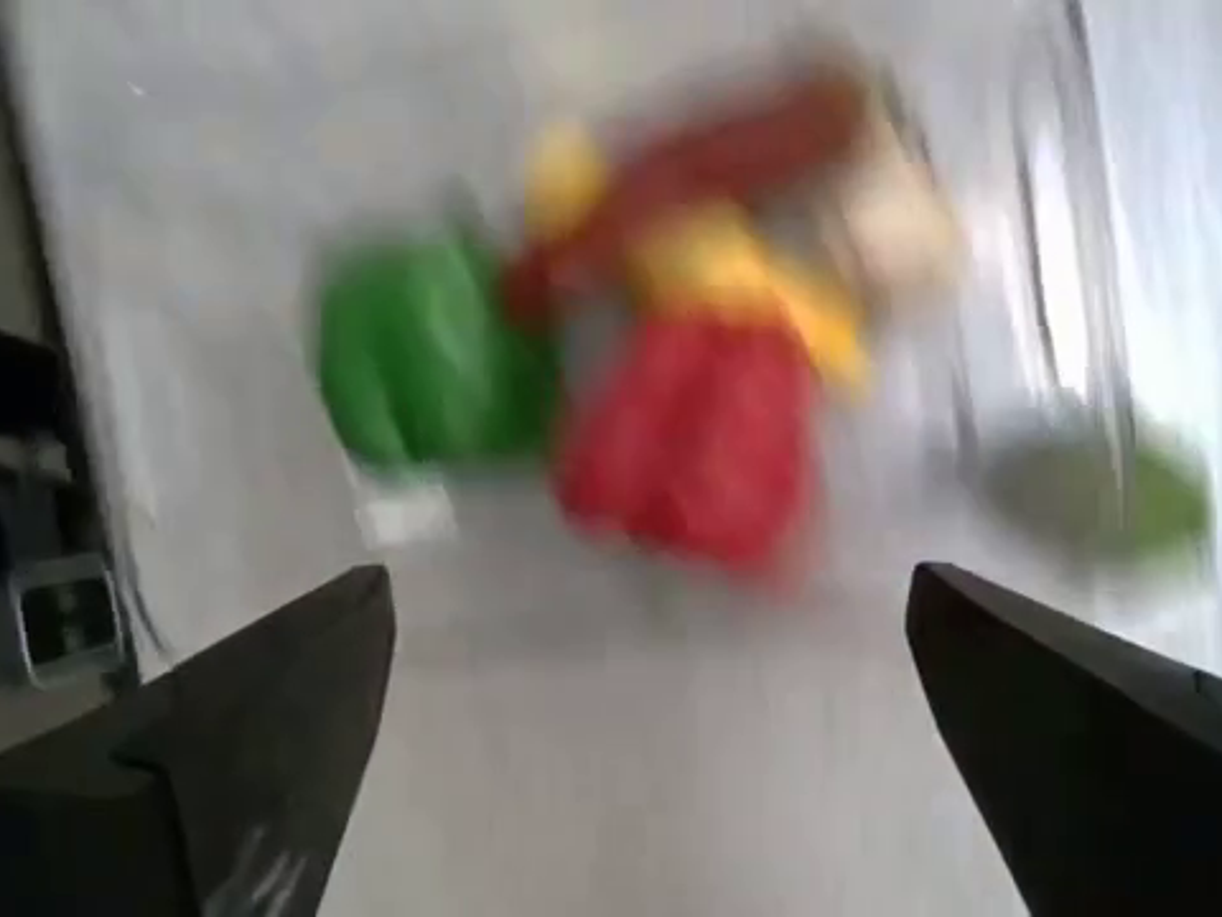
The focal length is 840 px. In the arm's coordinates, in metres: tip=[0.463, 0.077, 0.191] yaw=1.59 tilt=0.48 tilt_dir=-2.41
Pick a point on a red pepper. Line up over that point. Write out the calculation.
Red pepper: pixel (693, 447)
Spot straight below the gripper: (746, 538)
Offset right in the image ≈ -0.013 m
Offset up in the image ≈ 0.022 m
Image right, in the arm's axes = (cos(yaw), sin(yaw)) = (cos(1.59), sin(1.59)) = (-0.019, 1.000)
Image up, in the arm's axes = (-sin(yaw), cos(yaw)) = (-1.000, -0.019)
Move = offset right × image right + offset up × image up = -0.013 × (-0.019, 1.000) + 0.022 × (-1.000, -0.019) = (-0.022, -0.013) m
Target = tip + move = (0.463, 0.077) + (-0.022, -0.013) = (0.441, 0.064) m
Distance to move = √((-0.022)² + (-0.013)²) = 0.026 m
Lined up to begin with (within 0.02 m)? 0.026 ≥ 0.02, so no
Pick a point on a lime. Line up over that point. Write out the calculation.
Lime: pixel (1088, 485)
Spot straight below the gripper: (746, 538)
Offset right in the image ≈ 0.093 m
Offset up in the image ≈ 0.011 m
Image right, in the arm's axes = (cos(yaw), sin(yaw)) = (cos(1.59), sin(1.59)) = (-0.019, 1.000)
Image up, in the arm's axes = (-sin(yaw), cos(yaw)) = (-1.000, -0.019)
Move = offset right × image right + offset up × image up = 0.093 × (-0.019, 1.000) + 0.011 × (-1.000, -0.019) = (-0.013, 0.093) m
Target = tip + move = (0.463, 0.077) + (-0.013, 0.093) = (0.450, 0.170) m
Distance to move = √((-0.013)² + 0.093²) = 0.094 m
Lined up to begin with (within 0.02 m)? 0.094 ≥ 0.02, so no
